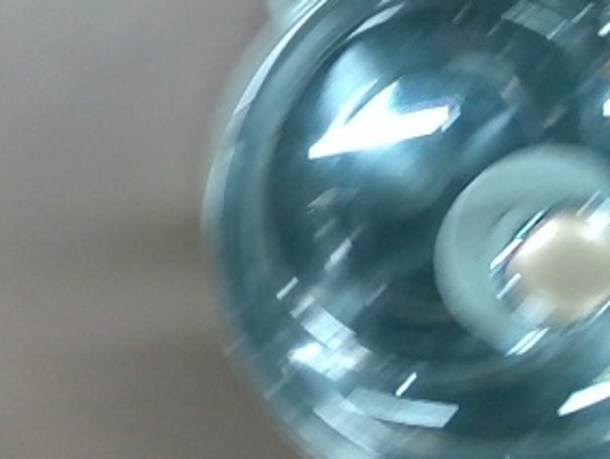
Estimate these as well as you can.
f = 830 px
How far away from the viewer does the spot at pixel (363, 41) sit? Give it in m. about 0.325 metres
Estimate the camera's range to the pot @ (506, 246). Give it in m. about 0.303 metres
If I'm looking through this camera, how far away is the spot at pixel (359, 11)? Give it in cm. about 31.8 centimetres
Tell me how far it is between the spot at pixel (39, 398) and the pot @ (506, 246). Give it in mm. about 298 millimetres
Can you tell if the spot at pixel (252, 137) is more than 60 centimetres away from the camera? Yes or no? no
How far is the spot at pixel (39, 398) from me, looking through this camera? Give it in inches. about 18.6 inches
